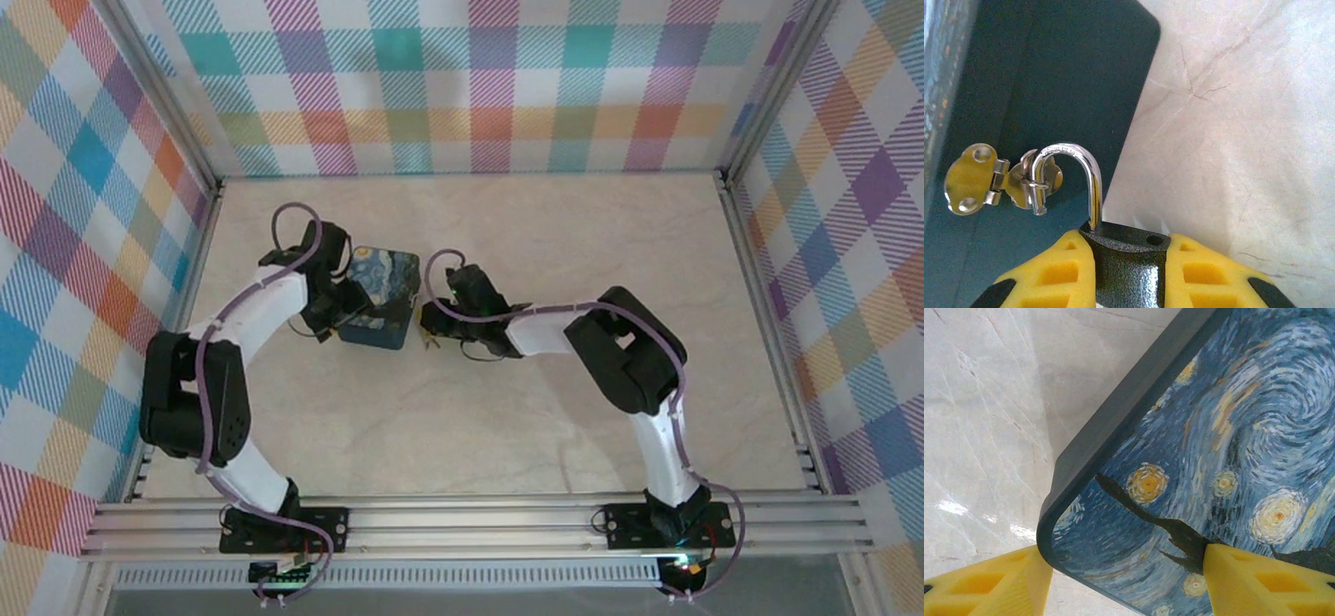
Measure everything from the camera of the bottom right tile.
Tell me the horizontal and vertical moves to align the end effector with the blue tin located at (x=1213, y=436). (Unit: mm) Answer: 26 right; 45 up
Report the distance the blue tin located at (x=1213, y=436) lies ahead of the fingertips along the gripper's heading. (Unit: mm) Answer: 6
